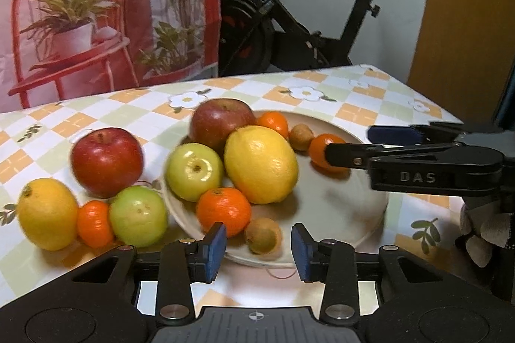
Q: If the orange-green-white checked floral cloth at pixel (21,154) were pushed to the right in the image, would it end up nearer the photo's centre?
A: Yes
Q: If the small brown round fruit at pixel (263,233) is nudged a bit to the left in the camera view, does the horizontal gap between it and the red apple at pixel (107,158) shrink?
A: Yes
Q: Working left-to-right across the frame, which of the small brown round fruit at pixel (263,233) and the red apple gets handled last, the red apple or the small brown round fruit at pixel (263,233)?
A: The small brown round fruit
